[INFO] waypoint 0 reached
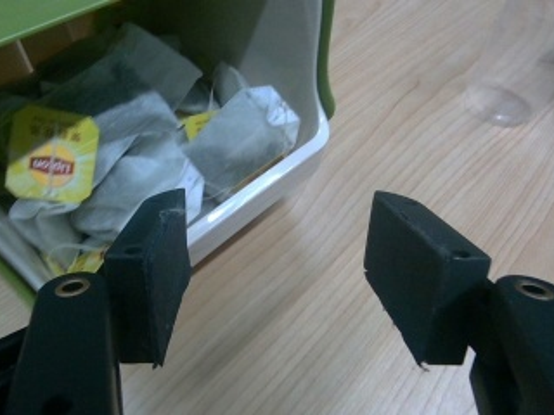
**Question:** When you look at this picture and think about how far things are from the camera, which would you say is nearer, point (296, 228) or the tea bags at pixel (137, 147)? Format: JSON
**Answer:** {"answer": "tea bags at pixel (137, 147)"}

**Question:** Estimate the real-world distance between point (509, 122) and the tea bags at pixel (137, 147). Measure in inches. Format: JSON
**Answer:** {"answer_in": 10}

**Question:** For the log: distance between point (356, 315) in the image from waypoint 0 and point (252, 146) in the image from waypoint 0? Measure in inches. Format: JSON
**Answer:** {"answer_in": 4}

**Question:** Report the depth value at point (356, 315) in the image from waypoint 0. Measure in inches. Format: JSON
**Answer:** {"answer_in": 7}

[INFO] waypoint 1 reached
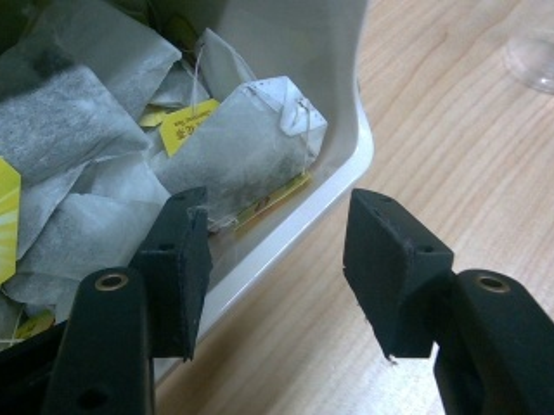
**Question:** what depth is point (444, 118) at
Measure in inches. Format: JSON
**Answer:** {"answer_in": 8}

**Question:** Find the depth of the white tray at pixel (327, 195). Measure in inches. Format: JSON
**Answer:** {"answer_in": 4}

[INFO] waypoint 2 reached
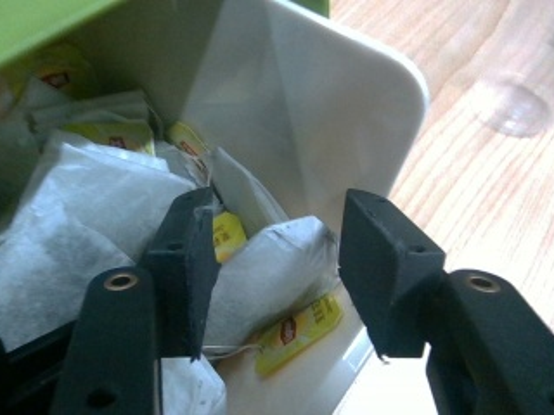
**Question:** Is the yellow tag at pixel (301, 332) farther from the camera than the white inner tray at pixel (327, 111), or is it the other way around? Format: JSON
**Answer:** {"answer": "yellow tag"}

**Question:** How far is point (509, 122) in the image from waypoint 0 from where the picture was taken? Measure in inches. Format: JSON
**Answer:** {"answer_in": 11}

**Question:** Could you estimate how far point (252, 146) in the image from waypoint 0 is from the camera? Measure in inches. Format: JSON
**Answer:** {"answer_in": 7}

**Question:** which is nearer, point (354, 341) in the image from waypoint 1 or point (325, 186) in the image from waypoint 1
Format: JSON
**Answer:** {"answer": "point (325, 186) in the image from waypoint 1"}

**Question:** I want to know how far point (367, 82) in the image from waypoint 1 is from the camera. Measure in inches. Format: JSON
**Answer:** {"answer_in": 9}

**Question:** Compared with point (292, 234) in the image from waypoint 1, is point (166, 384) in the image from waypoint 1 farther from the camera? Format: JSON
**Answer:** {"answer": true}

